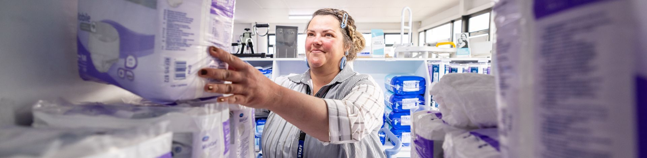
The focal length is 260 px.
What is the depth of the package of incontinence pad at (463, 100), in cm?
40.8
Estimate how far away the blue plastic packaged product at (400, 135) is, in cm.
257.4
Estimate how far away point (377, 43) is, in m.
2.666
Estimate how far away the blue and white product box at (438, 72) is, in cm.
240.6
